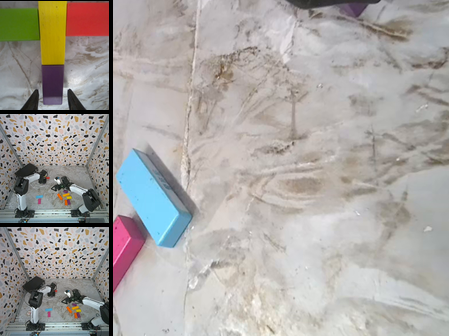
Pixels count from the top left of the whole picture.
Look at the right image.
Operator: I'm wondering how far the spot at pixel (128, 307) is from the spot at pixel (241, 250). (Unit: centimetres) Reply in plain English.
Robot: About 11.0 cm.
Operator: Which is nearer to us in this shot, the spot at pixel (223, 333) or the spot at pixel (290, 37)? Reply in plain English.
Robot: The spot at pixel (223, 333), I think.
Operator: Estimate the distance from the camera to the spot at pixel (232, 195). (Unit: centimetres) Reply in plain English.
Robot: 26.1 cm.
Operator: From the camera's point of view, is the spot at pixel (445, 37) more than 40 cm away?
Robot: no
